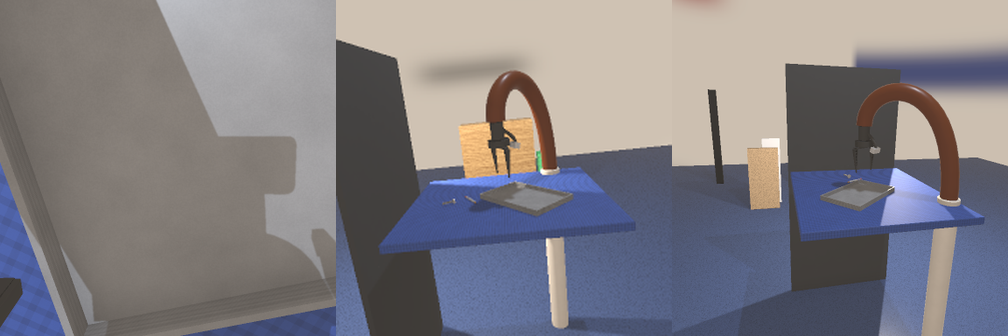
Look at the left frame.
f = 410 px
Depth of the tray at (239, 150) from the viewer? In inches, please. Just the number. 7
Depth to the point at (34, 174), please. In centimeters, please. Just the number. 19
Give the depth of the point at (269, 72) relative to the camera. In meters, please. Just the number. 0.17
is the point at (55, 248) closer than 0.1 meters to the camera no
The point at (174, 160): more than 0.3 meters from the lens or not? no
